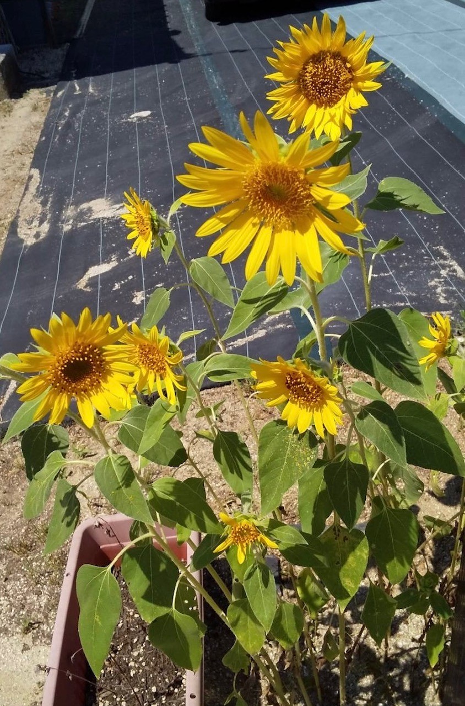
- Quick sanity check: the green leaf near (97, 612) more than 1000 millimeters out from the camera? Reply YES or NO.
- NO.
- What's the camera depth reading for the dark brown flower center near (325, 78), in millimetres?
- Around 836 millimeters.
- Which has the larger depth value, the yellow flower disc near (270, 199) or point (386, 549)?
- Point (386, 549).
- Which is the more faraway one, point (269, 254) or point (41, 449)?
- Point (41, 449).
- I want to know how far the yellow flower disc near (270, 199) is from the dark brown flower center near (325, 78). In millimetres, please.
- Around 197 millimeters.
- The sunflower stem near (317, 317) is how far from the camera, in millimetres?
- Around 801 millimeters.
